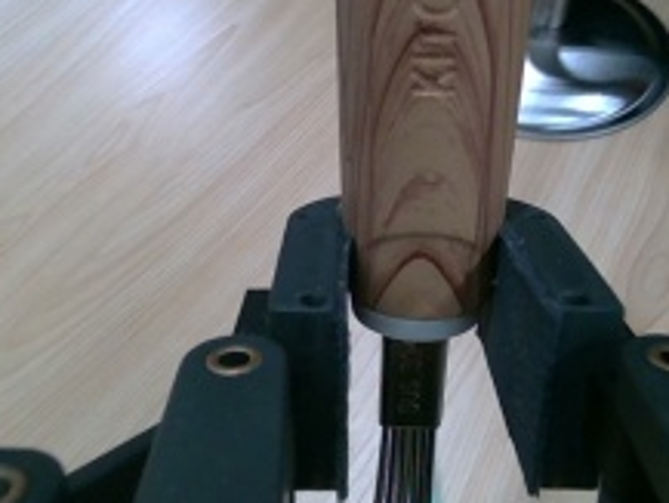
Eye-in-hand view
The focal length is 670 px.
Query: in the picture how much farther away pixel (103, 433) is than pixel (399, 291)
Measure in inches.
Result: 7.1
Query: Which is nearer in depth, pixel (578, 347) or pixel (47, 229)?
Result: pixel (578, 347)
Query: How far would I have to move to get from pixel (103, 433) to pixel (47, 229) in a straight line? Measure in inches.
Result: 4.5
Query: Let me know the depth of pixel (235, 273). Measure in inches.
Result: 12.2
